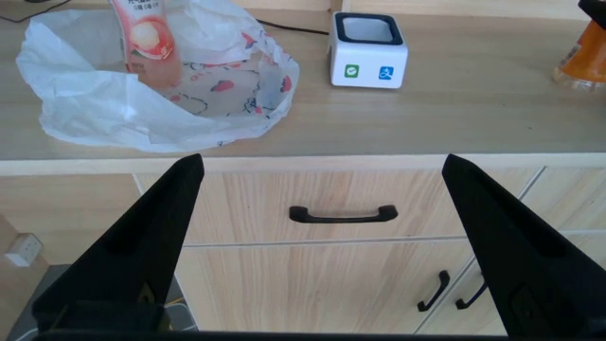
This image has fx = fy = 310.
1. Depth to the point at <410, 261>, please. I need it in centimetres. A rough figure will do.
48 cm.
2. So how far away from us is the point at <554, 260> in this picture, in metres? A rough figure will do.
0.08 m.
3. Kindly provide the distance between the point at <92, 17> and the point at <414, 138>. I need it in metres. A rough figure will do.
0.42 m.
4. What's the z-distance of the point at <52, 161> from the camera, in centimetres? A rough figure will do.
30 cm.
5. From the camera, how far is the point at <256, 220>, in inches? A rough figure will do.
15 in.
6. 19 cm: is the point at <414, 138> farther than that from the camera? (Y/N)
Y.
